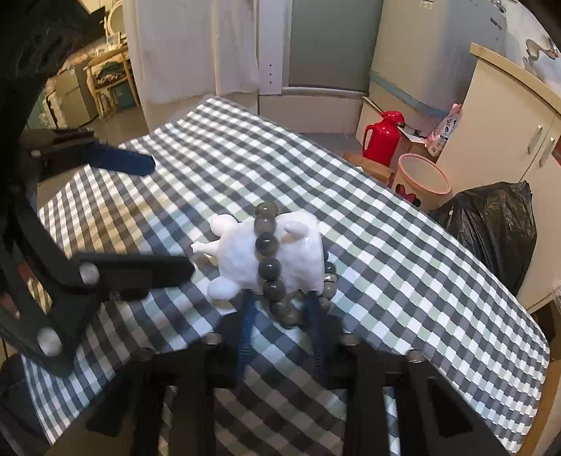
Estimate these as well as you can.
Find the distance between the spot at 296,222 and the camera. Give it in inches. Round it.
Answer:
Roughly 4 in.
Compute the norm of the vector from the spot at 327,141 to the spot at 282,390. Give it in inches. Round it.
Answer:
Roughly 51 in.
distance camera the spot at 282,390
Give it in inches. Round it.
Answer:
Roughly 4 in.
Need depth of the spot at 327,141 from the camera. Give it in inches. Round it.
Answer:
Roughly 48 in.
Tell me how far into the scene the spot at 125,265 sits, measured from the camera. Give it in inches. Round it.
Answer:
Roughly 3 in.
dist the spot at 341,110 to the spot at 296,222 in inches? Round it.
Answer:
Roughly 50 in.
